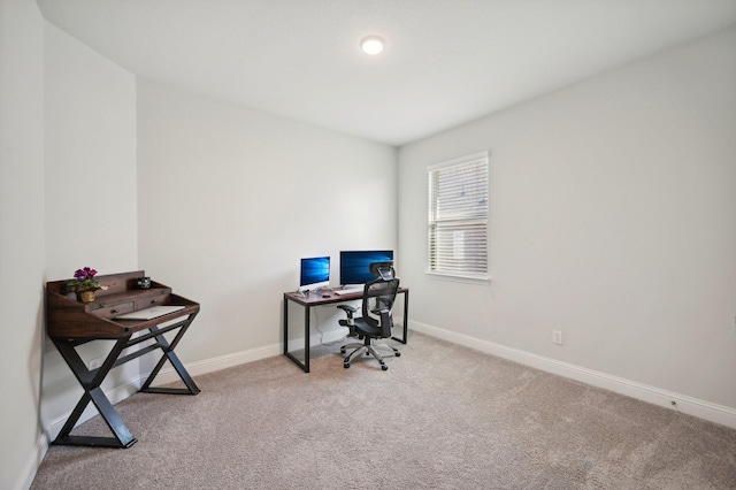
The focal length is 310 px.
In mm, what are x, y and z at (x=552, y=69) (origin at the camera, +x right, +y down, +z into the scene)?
(1492, -1417, 2473)

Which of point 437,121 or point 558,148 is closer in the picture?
point 558,148

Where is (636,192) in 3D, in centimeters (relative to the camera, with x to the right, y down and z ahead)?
(211, -41, 240)

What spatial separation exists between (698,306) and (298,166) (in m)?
3.66

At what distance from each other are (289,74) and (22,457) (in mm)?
2873

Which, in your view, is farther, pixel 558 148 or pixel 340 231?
pixel 340 231

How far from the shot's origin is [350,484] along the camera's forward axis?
1.58 metres

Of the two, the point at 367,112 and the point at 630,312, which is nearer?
the point at 630,312

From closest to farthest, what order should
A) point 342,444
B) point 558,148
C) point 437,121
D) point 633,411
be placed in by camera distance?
point 342,444 → point 633,411 → point 558,148 → point 437,121

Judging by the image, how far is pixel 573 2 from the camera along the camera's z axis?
5.87ft

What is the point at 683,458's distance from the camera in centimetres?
177

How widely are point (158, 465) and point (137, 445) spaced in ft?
0.93

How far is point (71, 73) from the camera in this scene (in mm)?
2090

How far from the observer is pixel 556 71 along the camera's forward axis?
2508mm

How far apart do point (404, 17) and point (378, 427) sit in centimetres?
265

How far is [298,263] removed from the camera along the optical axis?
3.50 metres

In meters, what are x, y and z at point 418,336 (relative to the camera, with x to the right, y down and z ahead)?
(0.65, 1.19, 3.99)

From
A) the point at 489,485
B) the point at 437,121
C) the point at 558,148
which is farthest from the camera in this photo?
the point at 437,121

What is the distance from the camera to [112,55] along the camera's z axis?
2.28 m

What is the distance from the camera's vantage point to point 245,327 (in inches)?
123

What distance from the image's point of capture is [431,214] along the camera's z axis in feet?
13.4

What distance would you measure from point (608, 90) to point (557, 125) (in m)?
0.43

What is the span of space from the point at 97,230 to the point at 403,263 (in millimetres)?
3368
